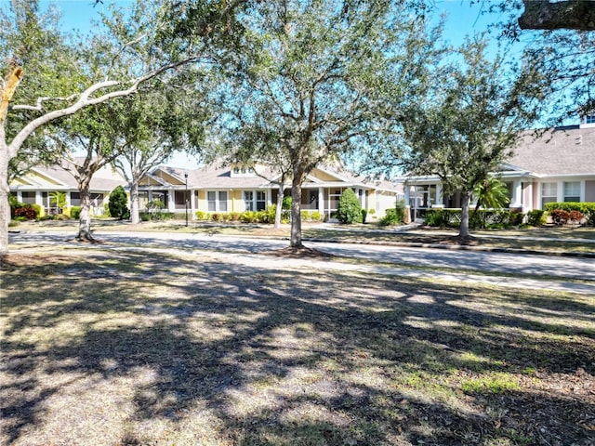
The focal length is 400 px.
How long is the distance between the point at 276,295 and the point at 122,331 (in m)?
2.86

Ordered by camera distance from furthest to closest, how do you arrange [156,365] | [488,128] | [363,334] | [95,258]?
[488,128], [95,258], [363,334], [156,365]

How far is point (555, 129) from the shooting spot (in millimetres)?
11578

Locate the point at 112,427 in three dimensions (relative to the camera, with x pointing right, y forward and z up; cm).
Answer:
(-130, 283, -145)

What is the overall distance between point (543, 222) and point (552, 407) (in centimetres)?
2659

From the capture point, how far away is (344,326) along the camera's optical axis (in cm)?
529

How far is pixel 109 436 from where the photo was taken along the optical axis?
2.74 metres

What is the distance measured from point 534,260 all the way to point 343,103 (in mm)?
8361

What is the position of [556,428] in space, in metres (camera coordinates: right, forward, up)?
(1.87, 2.89, -1.48)

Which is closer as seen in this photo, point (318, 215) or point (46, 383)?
point (46, 383)

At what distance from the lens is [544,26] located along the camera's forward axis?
4203 mm

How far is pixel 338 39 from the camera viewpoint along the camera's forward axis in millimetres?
11172

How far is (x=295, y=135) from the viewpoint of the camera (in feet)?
46.5

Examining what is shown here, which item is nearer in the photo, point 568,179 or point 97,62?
point 97,62

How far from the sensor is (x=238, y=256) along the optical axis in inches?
531

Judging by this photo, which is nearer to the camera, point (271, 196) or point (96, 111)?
point (96, 111)

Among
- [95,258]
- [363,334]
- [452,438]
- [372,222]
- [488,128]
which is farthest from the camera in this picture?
[372,222]

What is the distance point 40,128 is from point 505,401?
15722 mm

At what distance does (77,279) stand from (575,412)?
8294 millimetres

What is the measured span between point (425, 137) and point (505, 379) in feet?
33.5

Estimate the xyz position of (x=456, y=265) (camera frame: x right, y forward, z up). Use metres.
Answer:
(4.92, 12.45, -1.31)

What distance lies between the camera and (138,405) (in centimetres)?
314

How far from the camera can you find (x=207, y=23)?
8141 mm
